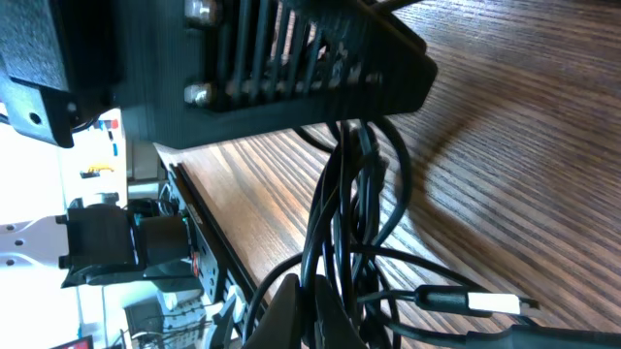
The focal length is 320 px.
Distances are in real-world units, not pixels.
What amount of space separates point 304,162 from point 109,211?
0.267 meters

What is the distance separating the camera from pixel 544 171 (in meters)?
0.122

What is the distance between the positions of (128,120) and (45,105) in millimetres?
18

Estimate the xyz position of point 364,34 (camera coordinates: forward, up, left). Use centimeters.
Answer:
(7.7, 3.4, -1.4)

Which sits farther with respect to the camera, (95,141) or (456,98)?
(95,141)

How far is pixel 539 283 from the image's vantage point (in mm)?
128

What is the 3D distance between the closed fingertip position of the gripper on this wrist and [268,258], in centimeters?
22.7

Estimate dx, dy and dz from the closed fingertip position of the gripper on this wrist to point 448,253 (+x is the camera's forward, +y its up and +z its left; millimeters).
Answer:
(63, -5, -72)

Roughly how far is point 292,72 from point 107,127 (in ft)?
6.955

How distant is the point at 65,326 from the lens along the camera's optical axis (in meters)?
2.668

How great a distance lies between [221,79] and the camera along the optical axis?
0.084 m

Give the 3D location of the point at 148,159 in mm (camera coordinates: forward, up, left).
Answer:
(2120, 98, 1072)

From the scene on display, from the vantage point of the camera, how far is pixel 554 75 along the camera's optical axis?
11.7cm

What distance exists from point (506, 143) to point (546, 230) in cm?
3.8

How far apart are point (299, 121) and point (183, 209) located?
375 millimetres

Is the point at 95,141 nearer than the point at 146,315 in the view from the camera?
Yes

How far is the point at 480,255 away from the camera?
145 mm

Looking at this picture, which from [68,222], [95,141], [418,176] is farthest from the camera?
[95,141]

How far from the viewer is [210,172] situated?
0.420 metres

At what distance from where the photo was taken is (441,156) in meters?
0.156

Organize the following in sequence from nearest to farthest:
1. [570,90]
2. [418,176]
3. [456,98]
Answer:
[570,90] → [456,98] → [418,176]

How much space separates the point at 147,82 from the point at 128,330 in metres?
1.659

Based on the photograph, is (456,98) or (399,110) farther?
(456,98)

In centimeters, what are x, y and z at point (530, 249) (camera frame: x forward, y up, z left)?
(12.9, -3.1, -9.2)

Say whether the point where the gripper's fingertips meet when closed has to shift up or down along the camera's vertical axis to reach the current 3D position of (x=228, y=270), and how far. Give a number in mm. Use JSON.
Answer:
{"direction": "down", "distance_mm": 74}

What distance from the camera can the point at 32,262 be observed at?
0.292 meters

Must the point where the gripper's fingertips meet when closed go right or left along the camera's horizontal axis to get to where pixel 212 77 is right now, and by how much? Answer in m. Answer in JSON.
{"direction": "left", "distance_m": 0.025}
